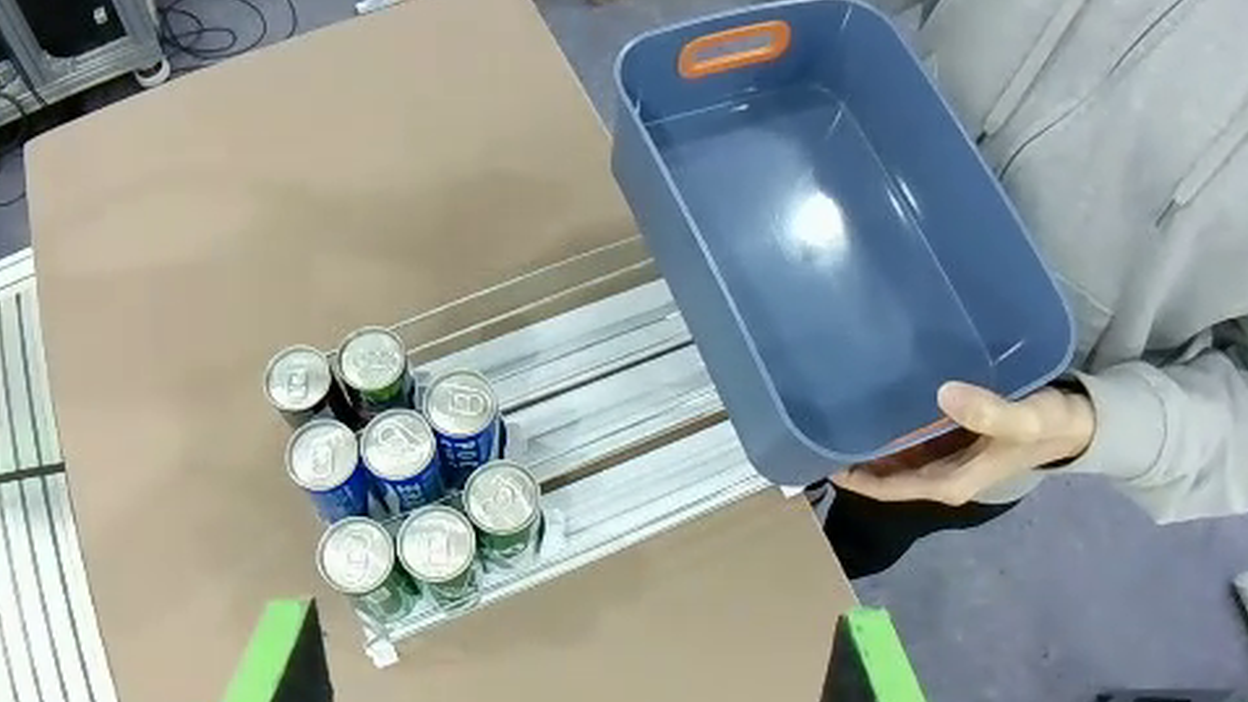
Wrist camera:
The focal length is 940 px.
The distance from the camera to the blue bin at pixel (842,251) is 23.3 inches.
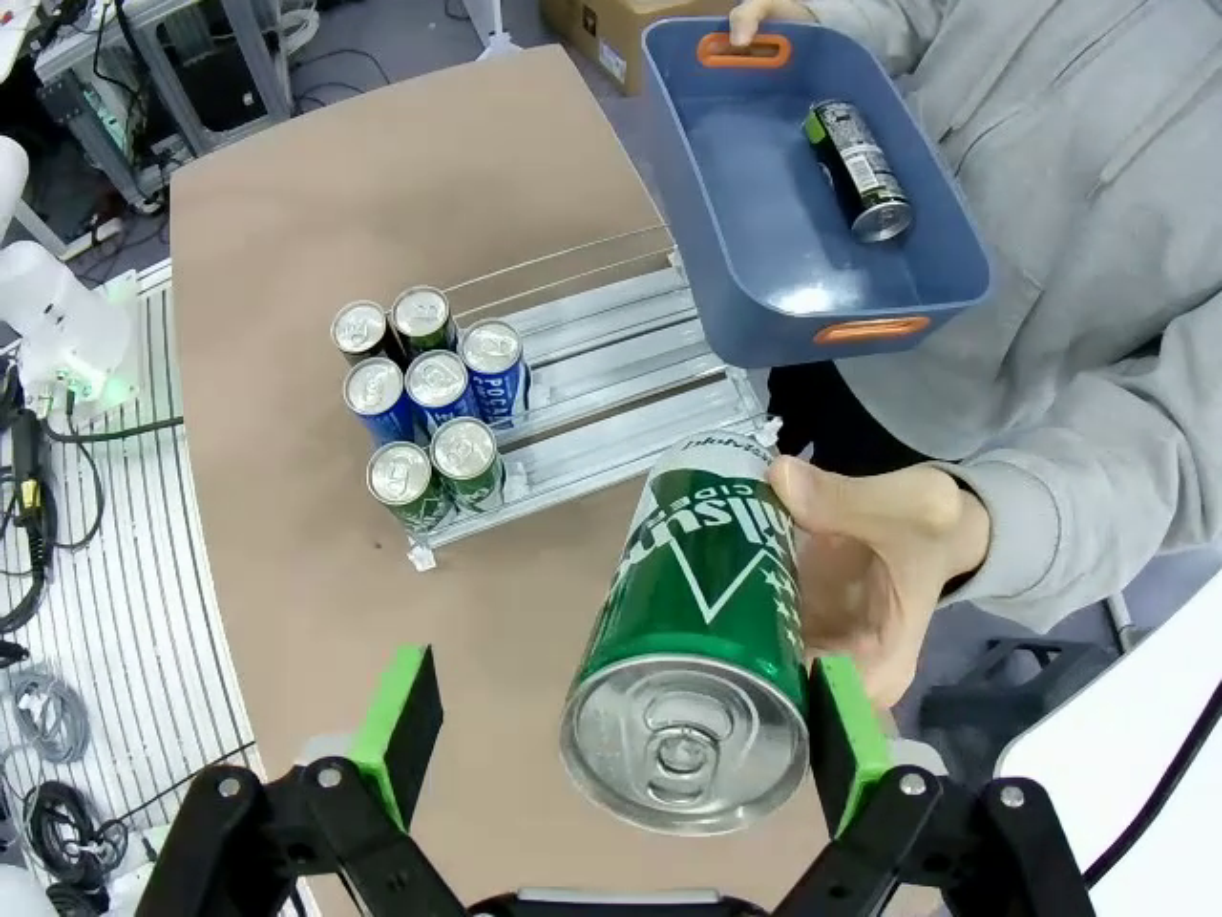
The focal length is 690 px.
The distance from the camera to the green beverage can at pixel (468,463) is 20.6 inches.
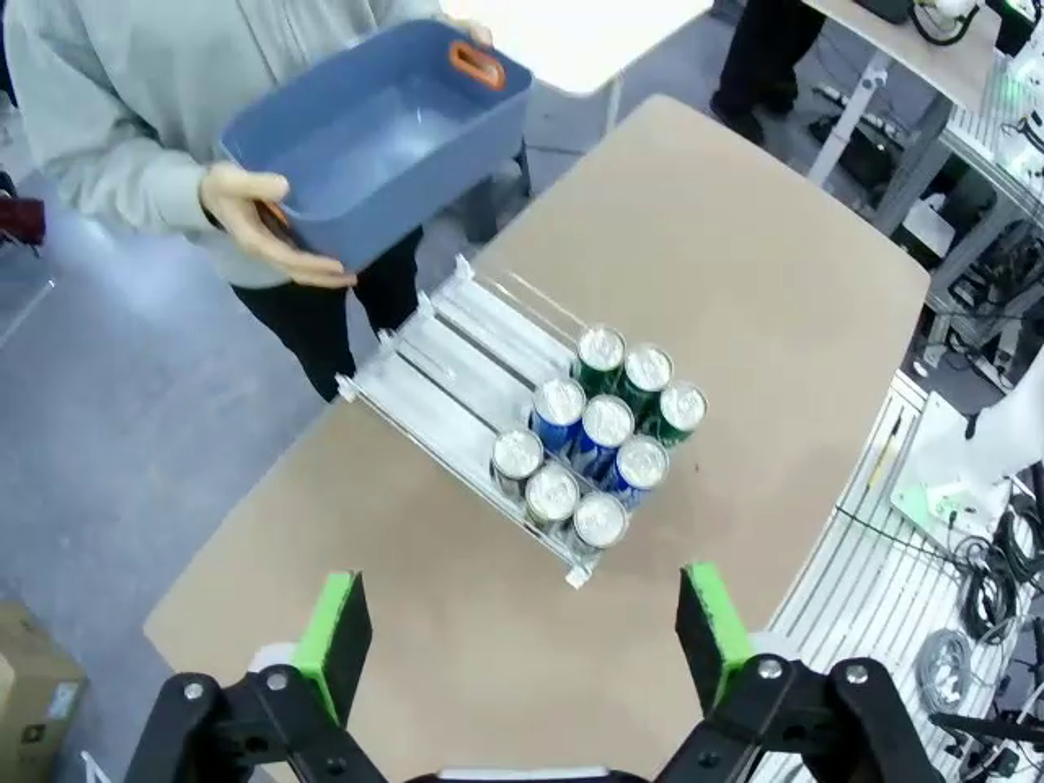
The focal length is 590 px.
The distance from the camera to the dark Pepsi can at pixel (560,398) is 22.9 inches.
